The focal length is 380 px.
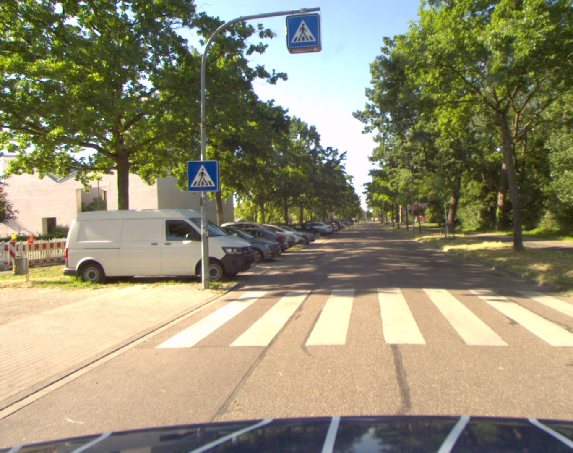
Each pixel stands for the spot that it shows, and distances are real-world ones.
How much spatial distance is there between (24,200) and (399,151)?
4520cm

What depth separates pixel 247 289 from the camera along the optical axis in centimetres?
1052

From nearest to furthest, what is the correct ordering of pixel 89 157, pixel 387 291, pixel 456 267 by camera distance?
pixel 387 291, pixel 456 267, pixel 89 157

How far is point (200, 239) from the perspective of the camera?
35.2ft

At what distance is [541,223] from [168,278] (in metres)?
27.4

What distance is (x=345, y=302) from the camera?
7.76 m

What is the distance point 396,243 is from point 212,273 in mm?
18894

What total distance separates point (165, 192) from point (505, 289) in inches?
1581

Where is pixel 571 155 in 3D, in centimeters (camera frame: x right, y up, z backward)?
(1651, 407, -1999)

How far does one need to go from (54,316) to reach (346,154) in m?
54.0

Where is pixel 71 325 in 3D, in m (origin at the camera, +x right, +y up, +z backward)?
(-3.78, -1.77, -7.47)

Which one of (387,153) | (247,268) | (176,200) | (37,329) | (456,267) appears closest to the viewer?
(37,329)

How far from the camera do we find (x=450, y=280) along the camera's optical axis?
10.1 metres

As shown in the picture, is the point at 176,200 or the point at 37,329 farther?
the point at 176,200

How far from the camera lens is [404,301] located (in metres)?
7.54

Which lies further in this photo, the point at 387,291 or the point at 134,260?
the point at 134,260

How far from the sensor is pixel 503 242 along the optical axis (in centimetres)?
2067

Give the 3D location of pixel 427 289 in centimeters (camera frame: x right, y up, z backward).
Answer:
(341, -151, -873)

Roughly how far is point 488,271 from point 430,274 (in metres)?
2.28

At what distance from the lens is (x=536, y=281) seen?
8935 millimetres

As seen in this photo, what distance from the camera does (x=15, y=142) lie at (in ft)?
55.1

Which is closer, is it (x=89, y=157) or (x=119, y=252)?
(x=119, y=252)

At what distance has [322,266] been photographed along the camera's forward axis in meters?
14.5
